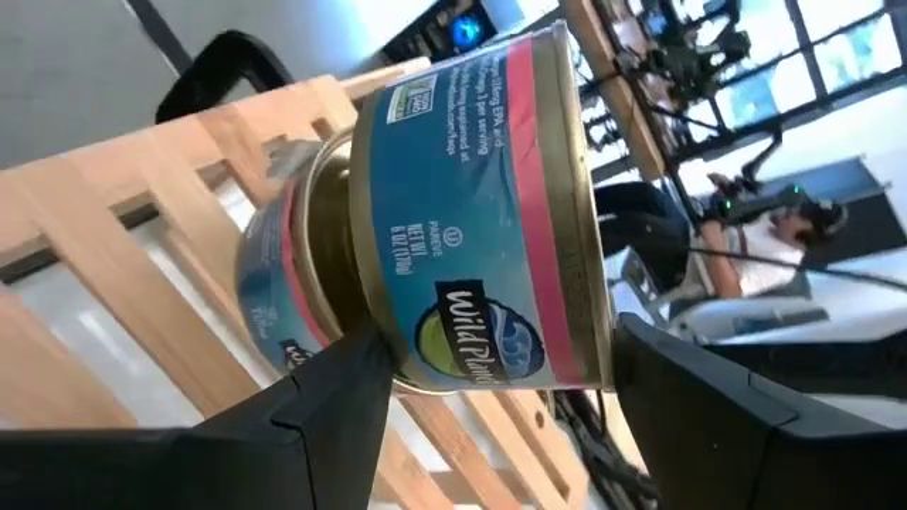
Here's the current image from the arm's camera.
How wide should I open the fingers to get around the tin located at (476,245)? 4.8 centimetres
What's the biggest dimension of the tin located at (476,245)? 7.2 centimetres
